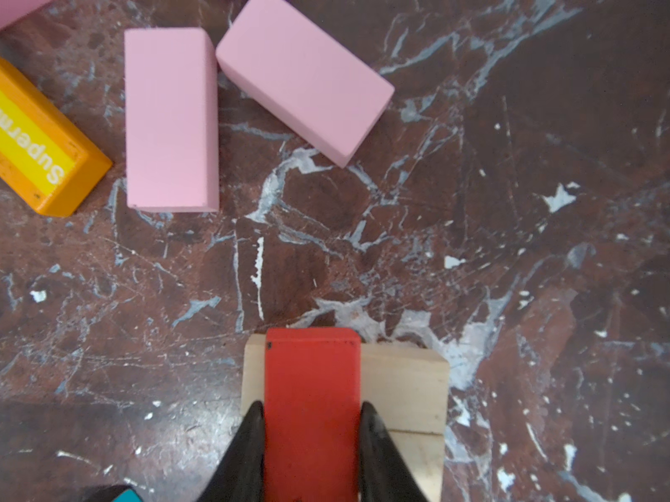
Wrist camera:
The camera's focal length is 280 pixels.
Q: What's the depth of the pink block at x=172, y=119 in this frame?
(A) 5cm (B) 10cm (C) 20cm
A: (B)
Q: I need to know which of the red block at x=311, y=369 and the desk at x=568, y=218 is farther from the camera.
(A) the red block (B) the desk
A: (B)
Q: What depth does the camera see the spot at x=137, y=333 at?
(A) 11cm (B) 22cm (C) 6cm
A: (A)
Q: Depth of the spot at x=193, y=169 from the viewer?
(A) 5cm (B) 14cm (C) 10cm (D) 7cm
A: (C)
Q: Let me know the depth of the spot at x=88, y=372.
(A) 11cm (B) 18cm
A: (A)
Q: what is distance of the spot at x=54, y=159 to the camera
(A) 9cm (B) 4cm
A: (A)
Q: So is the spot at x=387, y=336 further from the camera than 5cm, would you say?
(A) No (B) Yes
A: (B)
